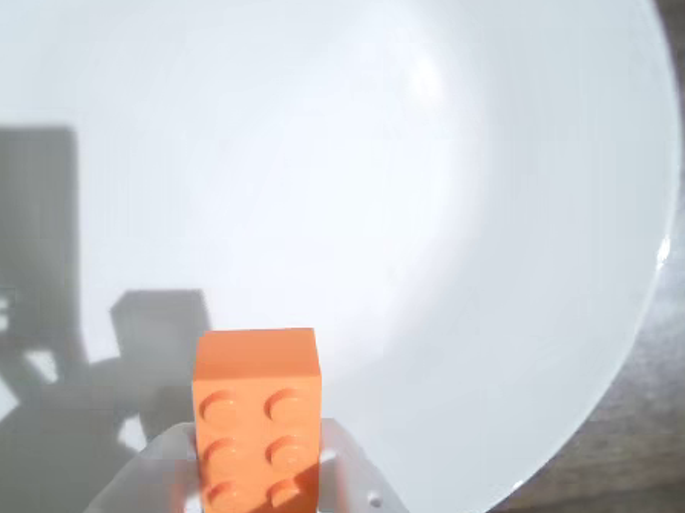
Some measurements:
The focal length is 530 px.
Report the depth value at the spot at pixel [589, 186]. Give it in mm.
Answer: 132 millimeters
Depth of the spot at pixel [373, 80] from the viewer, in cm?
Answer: 14.1 centimeters
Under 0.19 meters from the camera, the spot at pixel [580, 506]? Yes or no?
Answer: yes
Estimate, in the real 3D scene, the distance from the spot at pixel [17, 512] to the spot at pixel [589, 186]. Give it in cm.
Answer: 14.4 centimeters
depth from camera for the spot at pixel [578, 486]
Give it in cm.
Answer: 14.2 centimeters
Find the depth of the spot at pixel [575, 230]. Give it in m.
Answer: 0.131 meters
